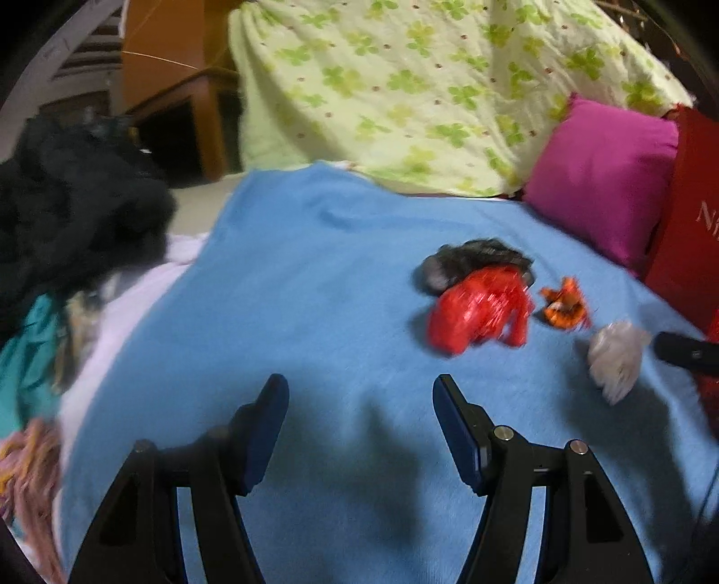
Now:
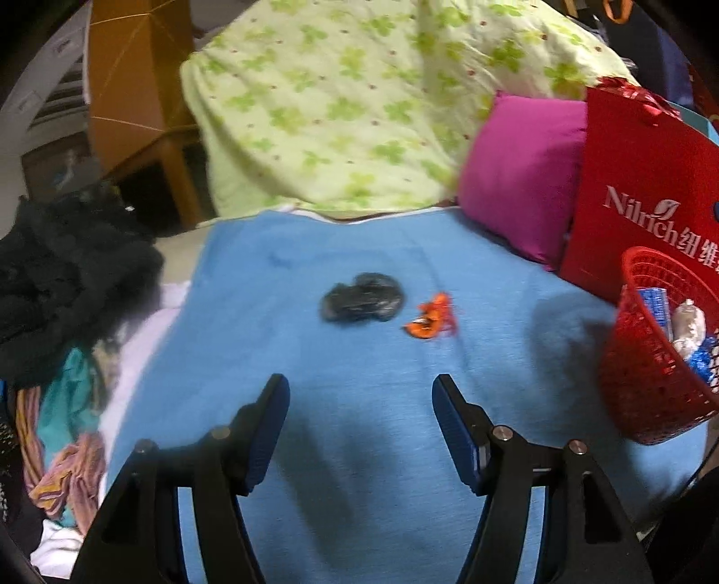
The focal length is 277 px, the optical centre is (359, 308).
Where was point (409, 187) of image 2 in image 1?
[471, 172]
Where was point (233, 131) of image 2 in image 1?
[282, 81]
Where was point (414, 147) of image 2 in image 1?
[477, 134]
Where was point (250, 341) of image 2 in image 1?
[305, 311]
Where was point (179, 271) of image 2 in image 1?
[195, 221]
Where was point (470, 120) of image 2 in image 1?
[540, 117]
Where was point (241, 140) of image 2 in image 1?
[290, 92]
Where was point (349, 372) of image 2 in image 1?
[483, 368]
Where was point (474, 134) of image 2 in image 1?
[543, 131]
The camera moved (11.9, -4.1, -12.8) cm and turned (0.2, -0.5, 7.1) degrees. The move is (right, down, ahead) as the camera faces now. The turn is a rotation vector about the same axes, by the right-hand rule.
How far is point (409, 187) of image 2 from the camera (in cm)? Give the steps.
Same point in image 1: (471, 172)
Lens distortion: too large to triangulate
Depth by eye ≈ 80.1 cm
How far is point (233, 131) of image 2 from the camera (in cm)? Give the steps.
Same point in image 1: (282, 81)
Lens distortion: too large to triangulate
Depth by eye ≈ 72.9 cm
